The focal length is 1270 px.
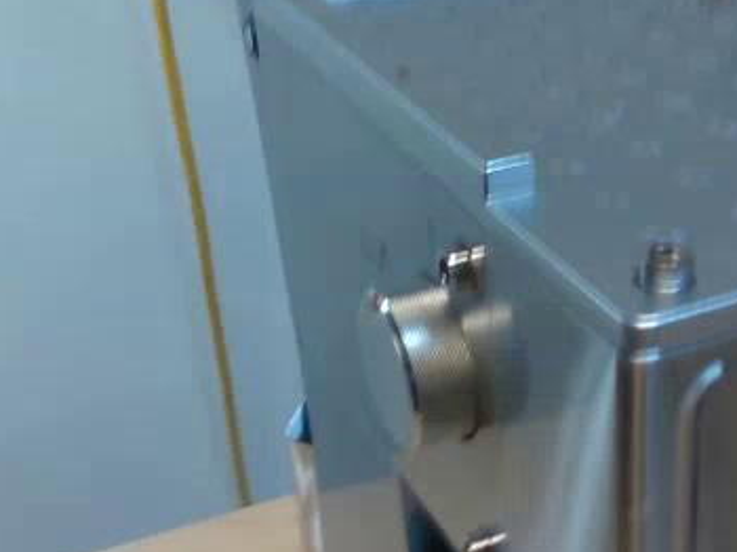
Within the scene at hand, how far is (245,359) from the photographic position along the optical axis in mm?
1167

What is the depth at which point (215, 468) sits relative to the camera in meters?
1.201

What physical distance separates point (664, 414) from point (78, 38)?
0.880 metres

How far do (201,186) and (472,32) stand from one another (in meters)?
0.785

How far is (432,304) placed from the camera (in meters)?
0.276

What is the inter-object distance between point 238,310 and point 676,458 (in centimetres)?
95.3

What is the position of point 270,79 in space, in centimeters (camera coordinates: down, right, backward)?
(-5.8, -2.9, -38.6)

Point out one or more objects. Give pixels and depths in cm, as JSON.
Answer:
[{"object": "espresso machine", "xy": [702, 87], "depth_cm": 27.1}]

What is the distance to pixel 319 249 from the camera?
14.97 inches

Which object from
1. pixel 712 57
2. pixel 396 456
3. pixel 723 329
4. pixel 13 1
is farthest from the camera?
pixel 13 1

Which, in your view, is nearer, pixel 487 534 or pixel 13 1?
pixel 487 534

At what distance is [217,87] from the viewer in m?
1.060

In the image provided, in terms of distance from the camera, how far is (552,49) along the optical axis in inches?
11.86

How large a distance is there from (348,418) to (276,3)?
0.125 metres

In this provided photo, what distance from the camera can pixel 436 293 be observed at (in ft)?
0.910

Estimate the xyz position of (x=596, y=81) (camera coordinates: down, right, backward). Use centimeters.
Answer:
(-4.2, 5.0, -28.0)

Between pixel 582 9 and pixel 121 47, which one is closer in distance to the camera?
pixel 582 9

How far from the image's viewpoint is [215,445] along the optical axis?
1.190 m
